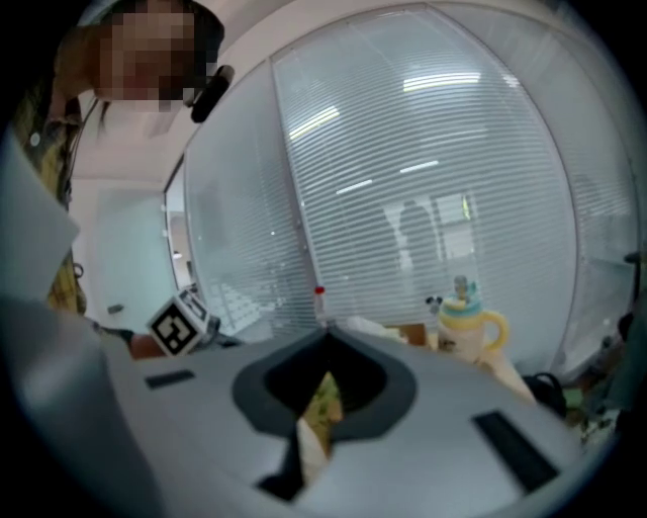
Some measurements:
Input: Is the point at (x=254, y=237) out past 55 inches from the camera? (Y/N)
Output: N
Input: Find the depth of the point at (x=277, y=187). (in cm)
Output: 60.3 centimetres
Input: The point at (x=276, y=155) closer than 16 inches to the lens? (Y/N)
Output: N
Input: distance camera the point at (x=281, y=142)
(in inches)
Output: 22.1 inches
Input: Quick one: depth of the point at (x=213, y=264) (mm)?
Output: 889 millimetres
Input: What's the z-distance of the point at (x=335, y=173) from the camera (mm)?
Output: 496 millimetres
